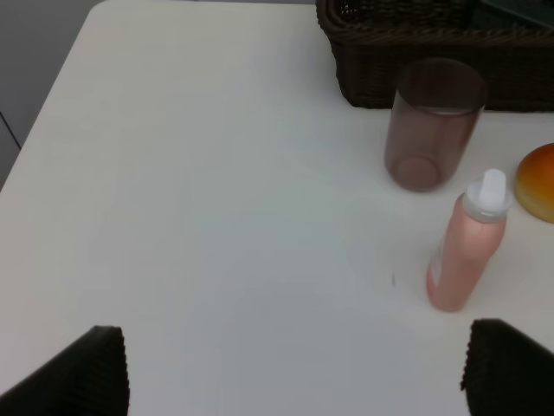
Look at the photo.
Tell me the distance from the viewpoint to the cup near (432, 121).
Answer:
~15.5 inches
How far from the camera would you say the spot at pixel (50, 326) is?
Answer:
~15.8 inches
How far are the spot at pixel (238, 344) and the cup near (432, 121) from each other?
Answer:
~8.6 inches
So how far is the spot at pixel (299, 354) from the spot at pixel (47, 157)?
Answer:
~11.9 inches
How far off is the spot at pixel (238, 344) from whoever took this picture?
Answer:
~15.4 inches
